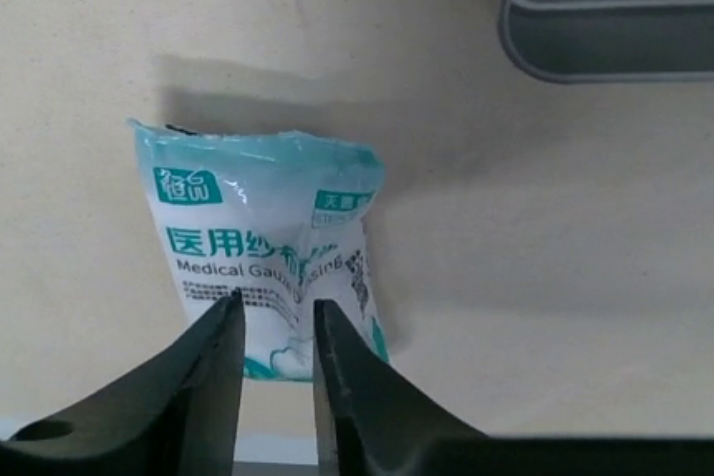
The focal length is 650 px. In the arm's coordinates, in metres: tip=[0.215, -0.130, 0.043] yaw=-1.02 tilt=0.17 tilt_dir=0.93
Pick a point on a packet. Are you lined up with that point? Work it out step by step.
Packet: pixel (259, 213)
Where the gripper would land: (280, 281)
Error right in the picture ~ -0.004 m
Error up in the picture ~ 0.022 m
Picture right, in the arm's axes = (cos(yaw), sin(yaw)) = (cos(-1.02), sin(-1.02)) = (0.523, -0.852)
Picture up, in the arm's axes = (-sin(yaw), cos(yaw)) = (0.852, 0.523)
Move = error right * picture right + error up * picture up = -0.004 * (0.523, -0.852) + 0.022 * (0.852, 0.523) = (0.017, 0.015) m
Goal = tip + move = (0.215, -0.130) + (0.017, 0.015) = (0.232, -0.115) m
Distance to move = sqrt(0.017**2 + 0.015**2) = 0.023 m
Lined up (within 0.02 m)? 0.023 >= 0.02, so no
